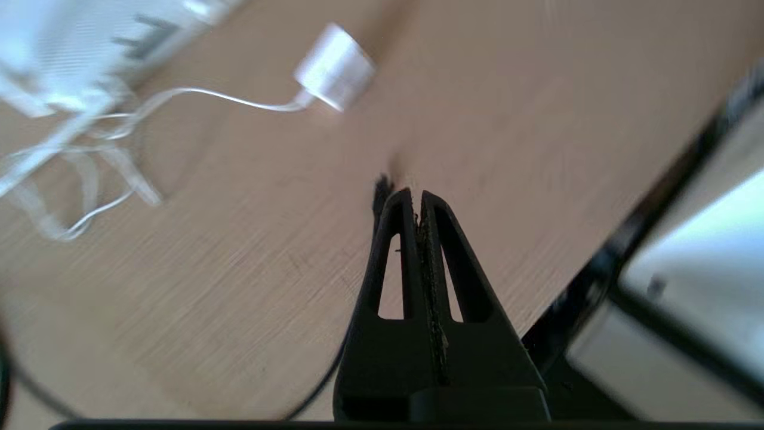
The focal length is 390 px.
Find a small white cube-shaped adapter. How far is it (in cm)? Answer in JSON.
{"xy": [335, 70], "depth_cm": 32.6}
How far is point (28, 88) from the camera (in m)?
0.403
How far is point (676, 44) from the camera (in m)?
0.349
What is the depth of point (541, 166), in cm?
33.4
